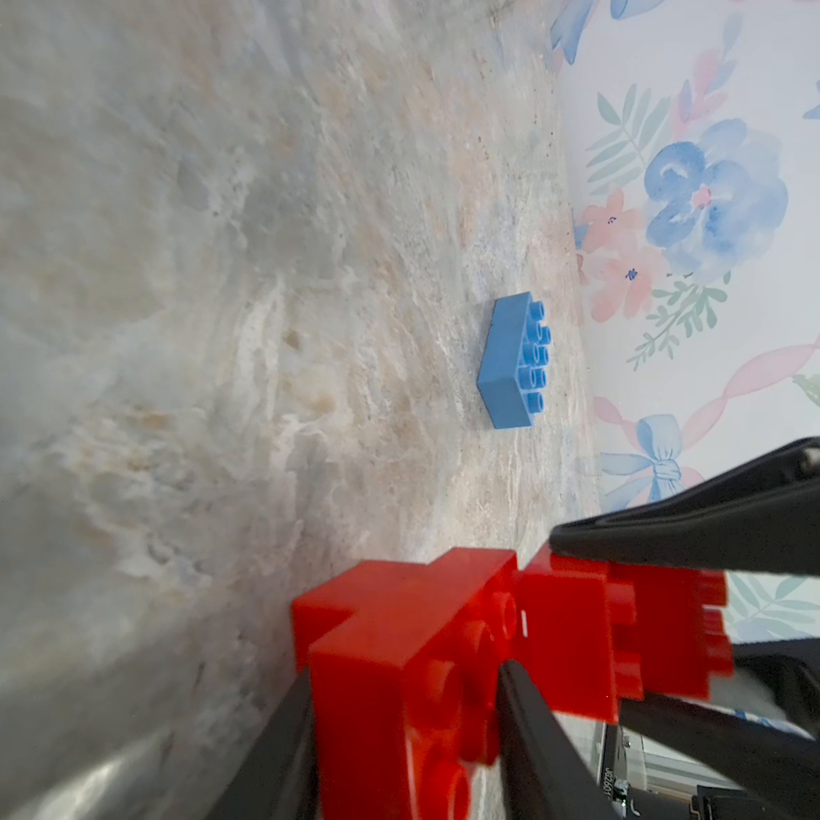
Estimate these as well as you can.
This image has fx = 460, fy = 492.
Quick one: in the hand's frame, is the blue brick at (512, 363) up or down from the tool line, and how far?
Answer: 13 mm up
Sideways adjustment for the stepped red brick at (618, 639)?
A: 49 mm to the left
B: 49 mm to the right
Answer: B
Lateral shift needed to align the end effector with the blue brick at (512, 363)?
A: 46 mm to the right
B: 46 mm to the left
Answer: A
